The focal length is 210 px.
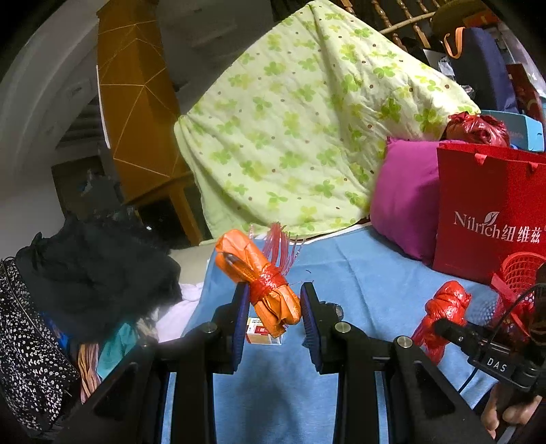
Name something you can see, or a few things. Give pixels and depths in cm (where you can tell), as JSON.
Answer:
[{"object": "green clover quilt", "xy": [300, 120], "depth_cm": 95.7}, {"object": "tied red bag", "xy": [478, 128]}, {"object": "red mesh basket", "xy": [519, 270]}, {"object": "red Nilrich paper bag", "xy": [488, 212]}, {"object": "magenta pillow", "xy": [406, 198], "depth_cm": 50.9}, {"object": "blue sheet", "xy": [358, 273], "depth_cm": 55.5}]

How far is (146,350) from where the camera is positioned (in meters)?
0.06

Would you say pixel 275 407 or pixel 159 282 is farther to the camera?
pixel 159 282

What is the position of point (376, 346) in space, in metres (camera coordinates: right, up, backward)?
(0.041, -0.045, -0.068)

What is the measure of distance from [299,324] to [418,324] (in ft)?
0.92

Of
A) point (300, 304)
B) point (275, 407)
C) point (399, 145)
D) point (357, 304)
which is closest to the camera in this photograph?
point (300, 304)

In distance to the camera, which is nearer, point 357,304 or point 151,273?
point 357,304

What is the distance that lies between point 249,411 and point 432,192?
2.150ft

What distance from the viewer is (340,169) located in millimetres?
989

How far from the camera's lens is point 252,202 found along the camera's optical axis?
99.3 cm

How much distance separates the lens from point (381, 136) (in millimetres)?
713

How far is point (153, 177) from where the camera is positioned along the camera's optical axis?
94.5 centimetres

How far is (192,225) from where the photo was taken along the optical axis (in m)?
1.05

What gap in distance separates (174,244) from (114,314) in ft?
2.12

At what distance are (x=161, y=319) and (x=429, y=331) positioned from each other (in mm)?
779

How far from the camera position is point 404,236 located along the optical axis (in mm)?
531

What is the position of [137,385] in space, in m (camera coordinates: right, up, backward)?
(-0.044, -0.049, -0.044)

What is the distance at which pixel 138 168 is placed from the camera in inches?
36.68
